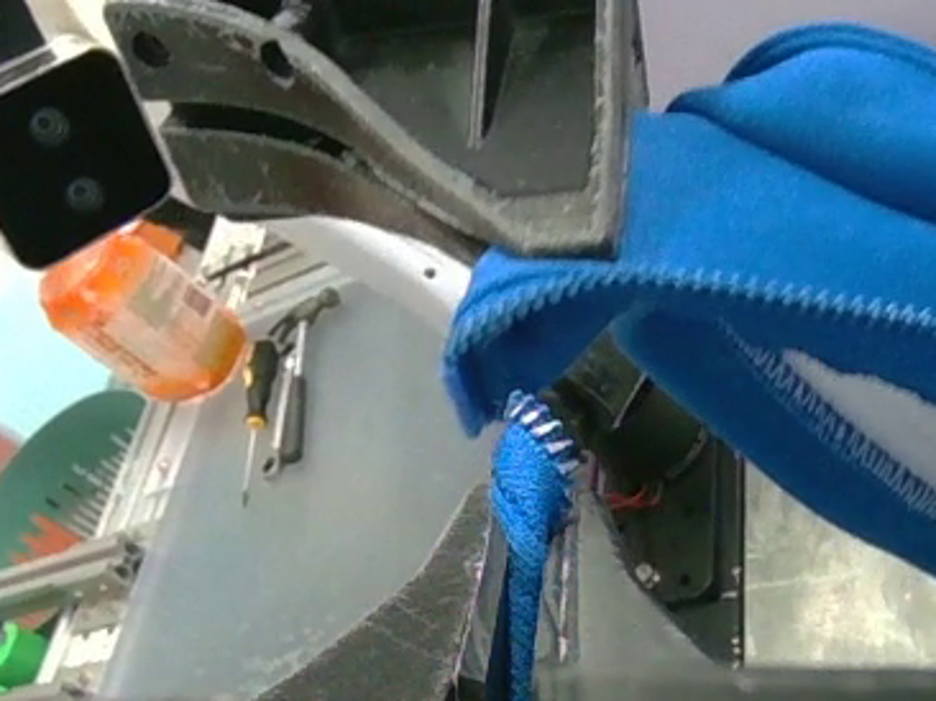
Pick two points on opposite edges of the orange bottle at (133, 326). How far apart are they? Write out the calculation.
Actual size ≈ 9.8 cm
Edge pixels: (94, 356), (195, 282)
Size in pixels = sqrt((195 - 94)^2 + (356 - 282)^2) = 125 px
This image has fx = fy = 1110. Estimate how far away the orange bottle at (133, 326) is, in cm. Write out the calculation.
Depth = focal length * actual size / size in pixels = 1110 * 9.8 / 125 = 87.0 cm
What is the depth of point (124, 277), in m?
0.862
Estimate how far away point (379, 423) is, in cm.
78.9
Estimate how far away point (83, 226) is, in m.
0.256
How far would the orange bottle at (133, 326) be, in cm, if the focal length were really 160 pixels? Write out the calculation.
Depth = focal length * actual size / size in pixels = 160 * 9.8 / 125 = 12.5 cm
